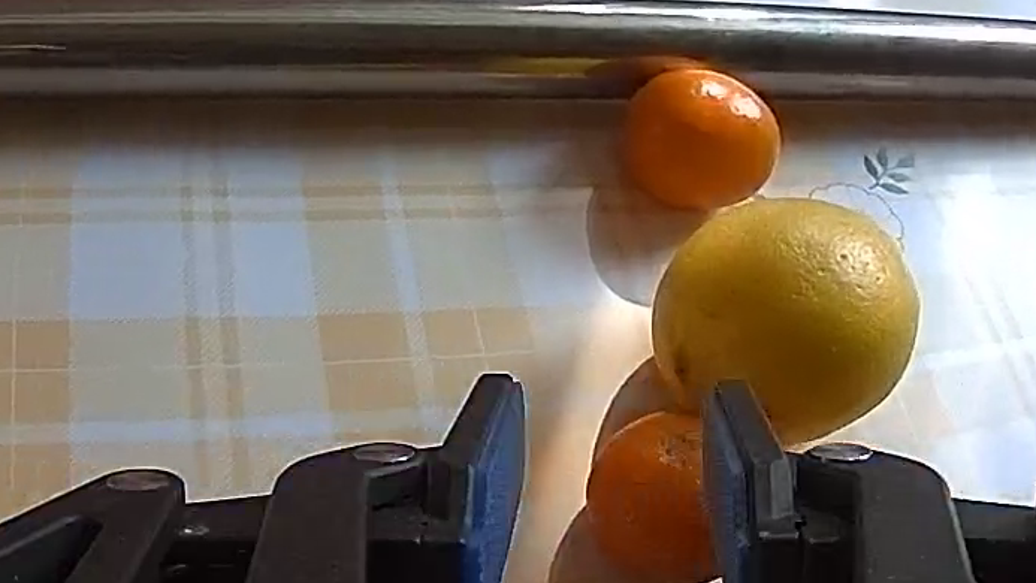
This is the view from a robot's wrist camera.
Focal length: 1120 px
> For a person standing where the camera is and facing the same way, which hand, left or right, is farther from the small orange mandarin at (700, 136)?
Left
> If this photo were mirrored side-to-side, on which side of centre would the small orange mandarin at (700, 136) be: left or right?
Left
